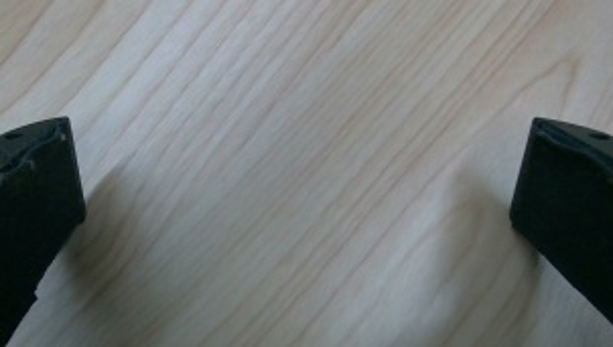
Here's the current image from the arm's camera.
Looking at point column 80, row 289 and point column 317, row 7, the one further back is point column 317, row 7.
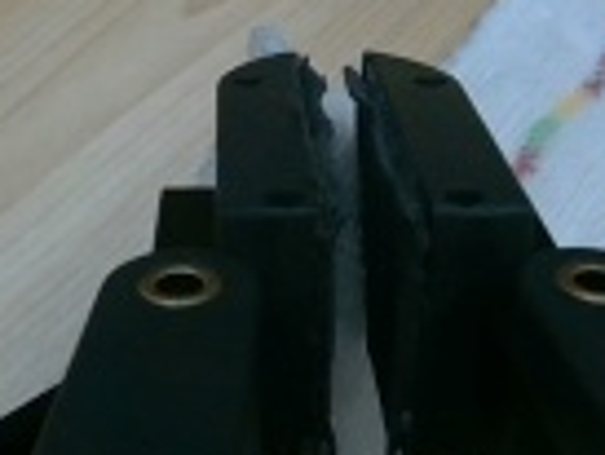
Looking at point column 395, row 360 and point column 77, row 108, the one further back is point column 77, row 108.
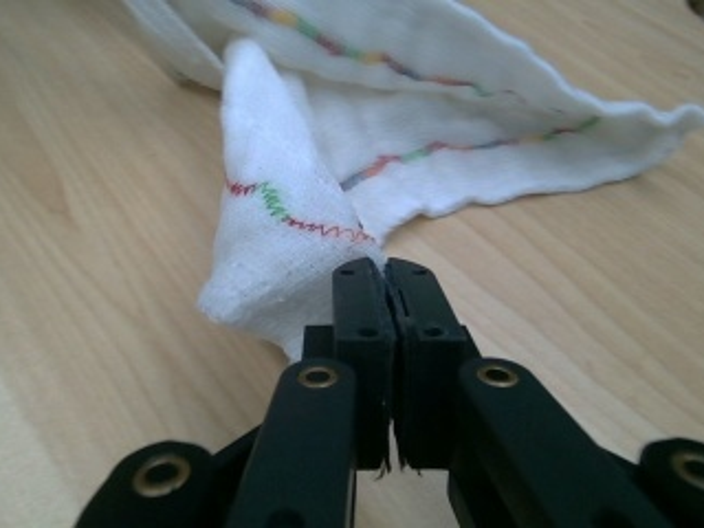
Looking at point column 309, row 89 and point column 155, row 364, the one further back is point column 309, row 89.
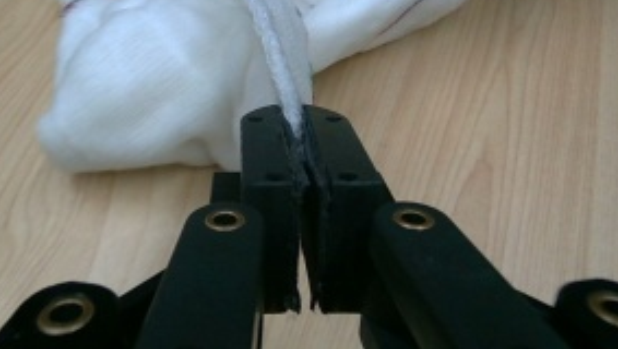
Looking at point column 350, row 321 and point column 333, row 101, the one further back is point column 333, row 101.
